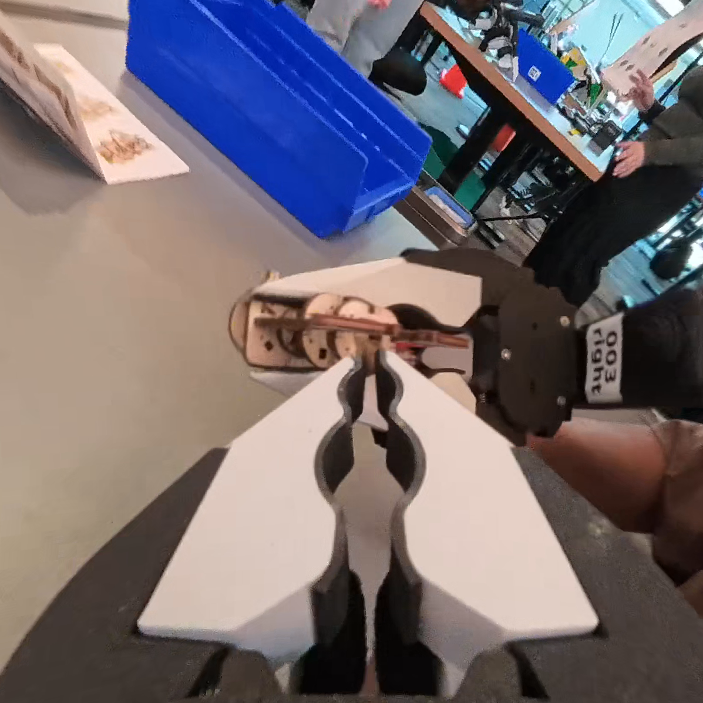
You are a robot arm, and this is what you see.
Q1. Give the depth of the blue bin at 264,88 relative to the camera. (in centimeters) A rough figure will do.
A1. I'd say 48 cm.

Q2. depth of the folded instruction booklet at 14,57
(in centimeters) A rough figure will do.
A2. About 35 cm.

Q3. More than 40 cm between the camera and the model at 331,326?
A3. No.

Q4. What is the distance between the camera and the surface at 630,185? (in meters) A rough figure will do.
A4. 1.82 m.

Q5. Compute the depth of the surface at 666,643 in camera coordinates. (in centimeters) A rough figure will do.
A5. Roughly 6 cm.

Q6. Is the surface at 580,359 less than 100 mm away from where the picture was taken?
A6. No.

